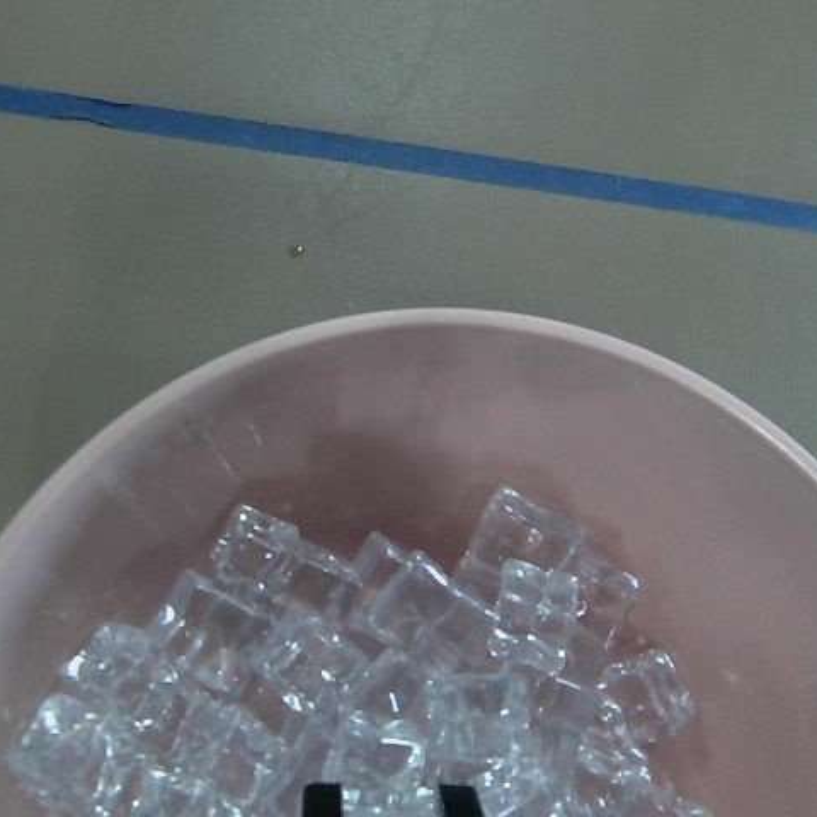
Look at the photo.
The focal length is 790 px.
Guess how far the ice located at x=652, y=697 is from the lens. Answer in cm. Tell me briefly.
Looking through the camera, the ice located at x=652, y=697 is about 20.9 cm away.

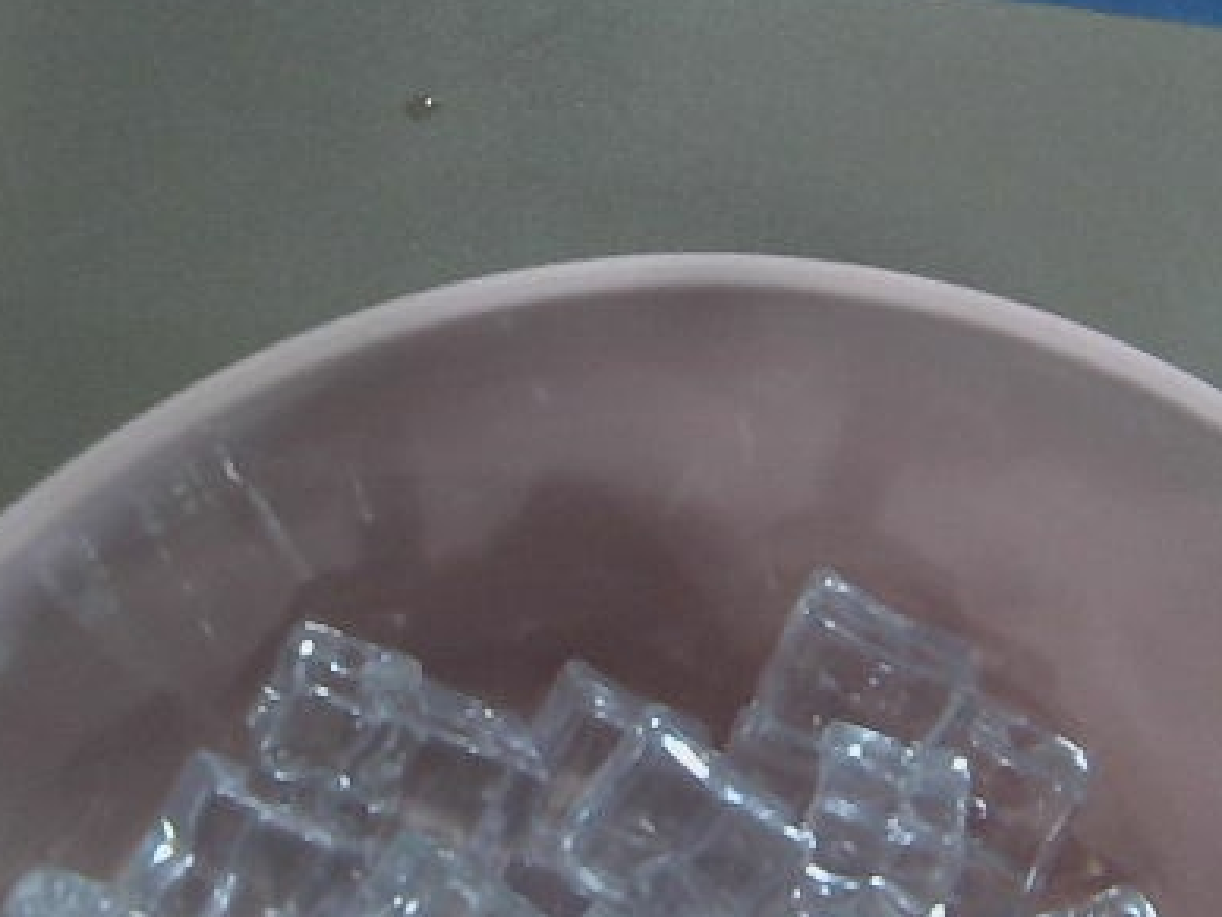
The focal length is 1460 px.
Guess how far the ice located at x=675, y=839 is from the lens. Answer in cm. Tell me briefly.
Looking through the camera, the ice located at x=675, y=839 is about 19.0 cm away.

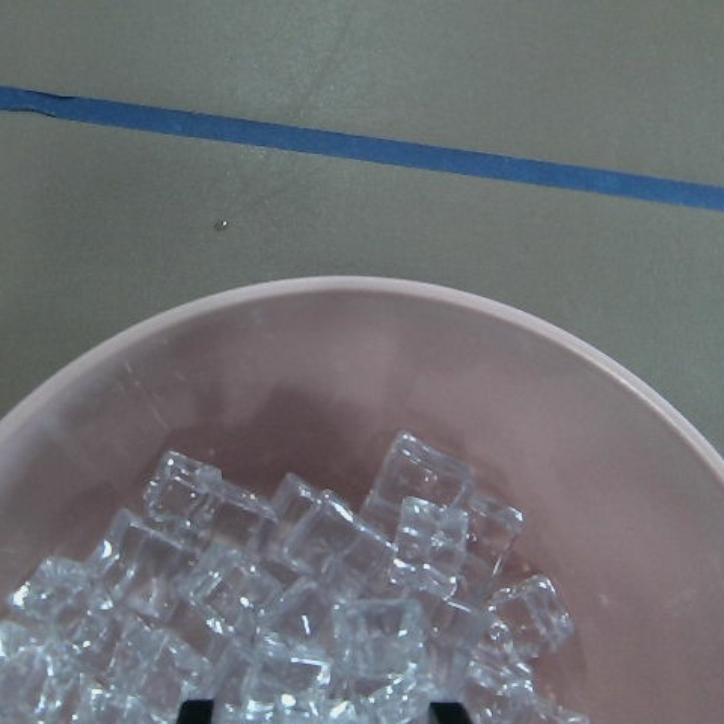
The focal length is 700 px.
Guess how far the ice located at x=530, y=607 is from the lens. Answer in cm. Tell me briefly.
Looking through the camera, the ice located at x=530, y=607 is about 21.1 cm away.

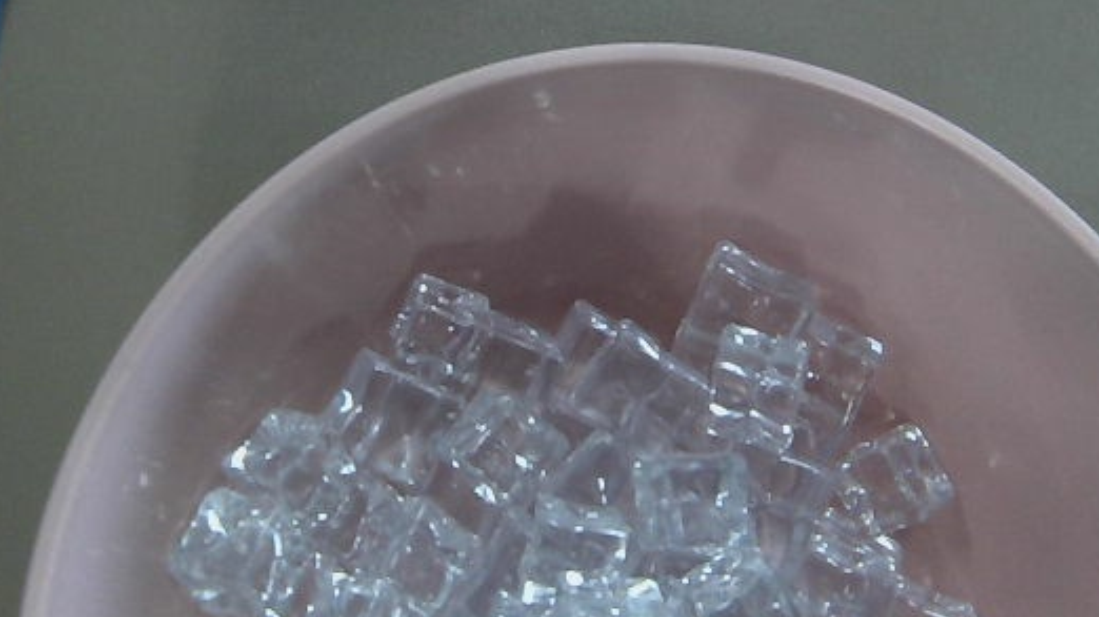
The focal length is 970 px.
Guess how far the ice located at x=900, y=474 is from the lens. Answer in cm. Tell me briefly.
Looking through the camera, the ice located at x=900, y=474 is about 22.4 cm away.

